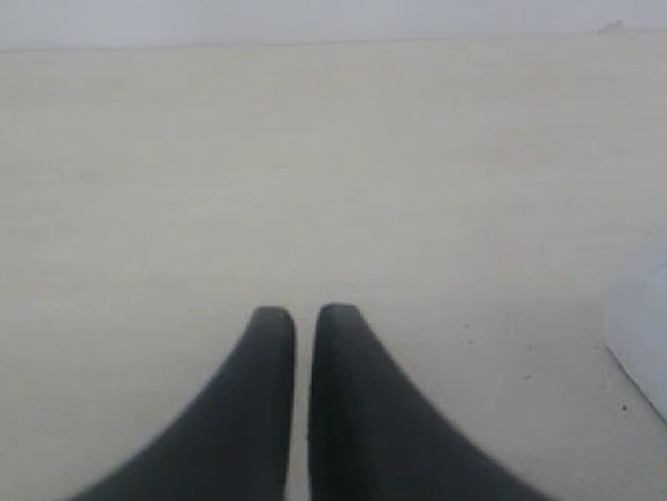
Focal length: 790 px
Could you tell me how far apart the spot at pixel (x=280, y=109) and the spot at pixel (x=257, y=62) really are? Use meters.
about 0.085m
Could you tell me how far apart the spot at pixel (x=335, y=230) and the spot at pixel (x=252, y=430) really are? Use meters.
about 0.385m
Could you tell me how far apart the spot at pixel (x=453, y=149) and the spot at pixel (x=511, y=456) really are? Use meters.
about 0.253m
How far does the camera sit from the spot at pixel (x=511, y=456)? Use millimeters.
about 344mm
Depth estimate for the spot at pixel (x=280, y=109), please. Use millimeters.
about 585mm
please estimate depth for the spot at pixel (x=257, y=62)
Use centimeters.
about 64.9cm
